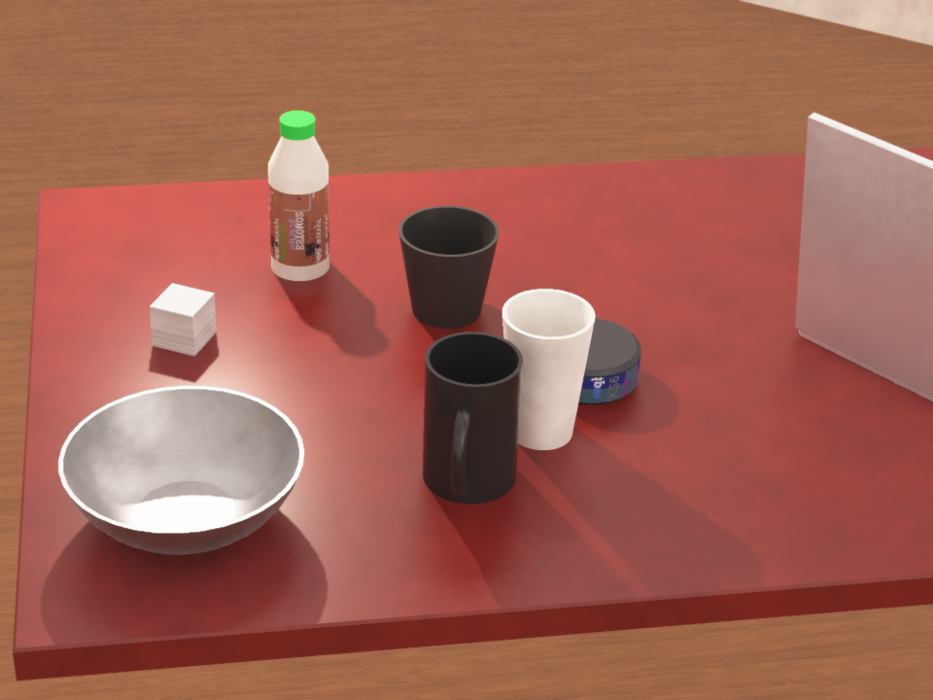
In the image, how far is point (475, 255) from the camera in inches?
62.88

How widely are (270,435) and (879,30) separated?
291.1cm

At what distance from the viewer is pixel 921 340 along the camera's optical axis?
154.8cm

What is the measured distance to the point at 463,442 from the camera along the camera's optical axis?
137.6 cm

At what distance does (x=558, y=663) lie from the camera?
7.987ft

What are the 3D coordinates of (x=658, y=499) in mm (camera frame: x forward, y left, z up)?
(1458, -146, -113)

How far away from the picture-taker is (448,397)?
1.397 metres

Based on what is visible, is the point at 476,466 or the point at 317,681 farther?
the point at 317,681

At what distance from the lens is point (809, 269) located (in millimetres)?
1601

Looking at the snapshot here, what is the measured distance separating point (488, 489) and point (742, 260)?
435 millimetres

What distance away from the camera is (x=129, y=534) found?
4.365 ft

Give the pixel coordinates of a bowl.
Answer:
[182, 468]

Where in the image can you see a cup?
(447, 277)

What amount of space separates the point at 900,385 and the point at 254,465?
0.543 metres

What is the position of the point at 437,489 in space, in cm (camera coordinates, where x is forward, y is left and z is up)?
(145.0, 2.2, -10.5)

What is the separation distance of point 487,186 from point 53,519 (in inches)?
24.27

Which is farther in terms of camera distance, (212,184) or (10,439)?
(10,439)

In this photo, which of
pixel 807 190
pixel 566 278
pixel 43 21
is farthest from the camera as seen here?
pixel 43 21

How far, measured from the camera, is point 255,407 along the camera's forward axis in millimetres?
1455
